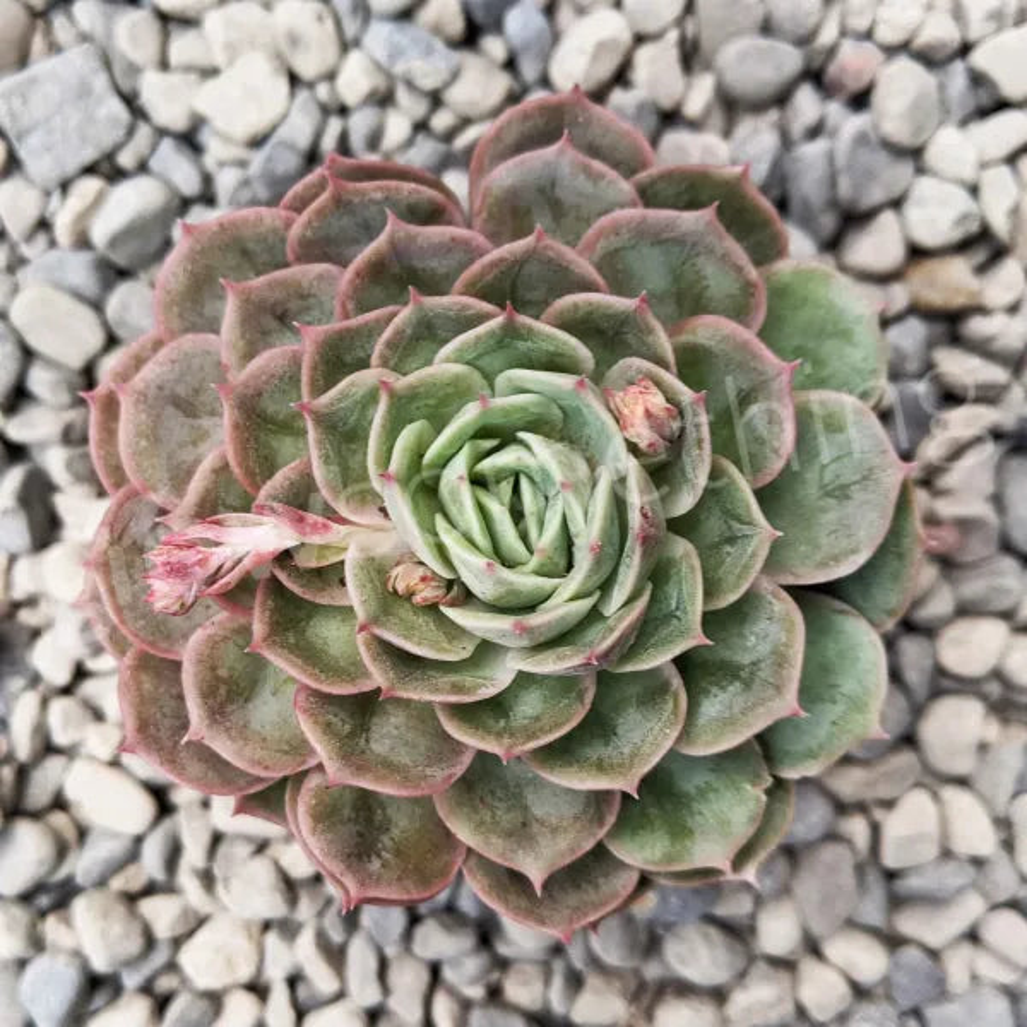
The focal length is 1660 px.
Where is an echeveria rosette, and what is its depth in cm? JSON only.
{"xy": [502, 524], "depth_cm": 24.7}
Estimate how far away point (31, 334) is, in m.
0.323
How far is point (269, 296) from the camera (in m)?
0.261
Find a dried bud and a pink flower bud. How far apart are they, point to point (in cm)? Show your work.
Dried bud: pixel (230, 552), depth ≈ 24.1 cm
Pink flower bud: pixel (646, 416), depth ≈ 23.9 cm
Gap across the image ≈ 6.3 cm
Depth gap = 24.1 - 23.9 = 0.2 cm
Straight-line distance = sqrt(gap across the image^2 + depth gap^2) = sqrt(6.3^2 + 0.2^2) = 6.3 cm
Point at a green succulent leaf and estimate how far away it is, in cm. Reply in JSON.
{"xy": [831, 690], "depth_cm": 26.4}
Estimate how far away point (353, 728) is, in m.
0.250
